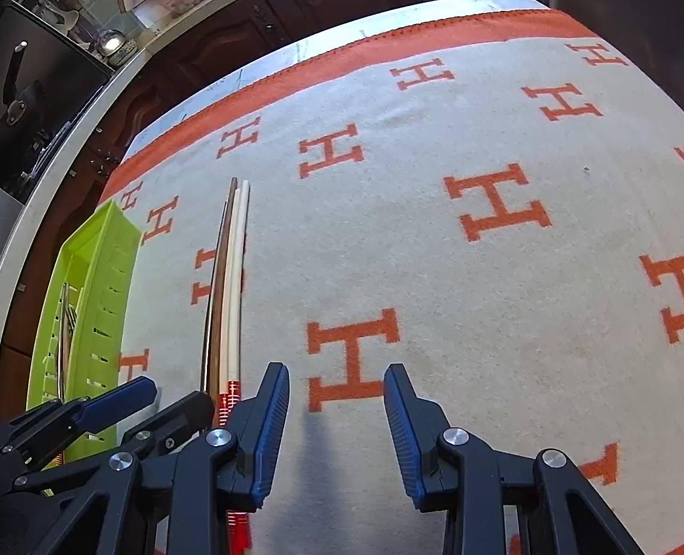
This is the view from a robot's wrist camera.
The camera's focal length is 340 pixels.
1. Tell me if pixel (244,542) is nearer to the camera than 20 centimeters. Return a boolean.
true
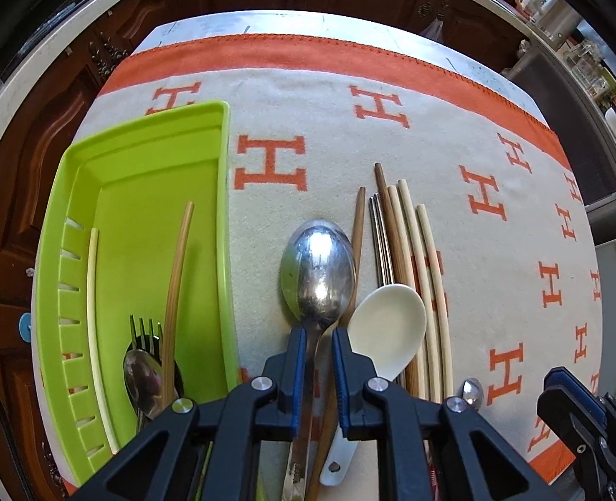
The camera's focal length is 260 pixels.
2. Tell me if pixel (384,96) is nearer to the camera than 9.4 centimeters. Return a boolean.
false
